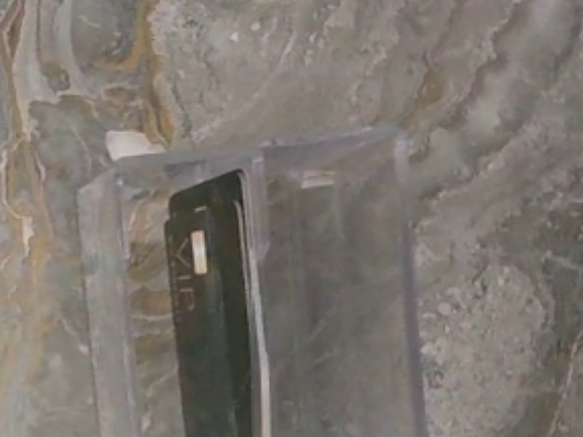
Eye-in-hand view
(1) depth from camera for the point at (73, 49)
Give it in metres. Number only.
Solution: 0.235
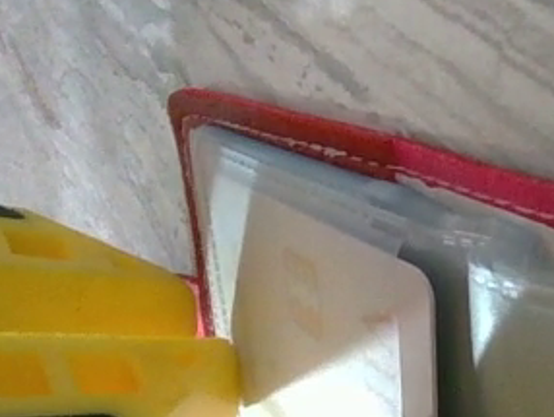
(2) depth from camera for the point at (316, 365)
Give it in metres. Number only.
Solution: 0.109
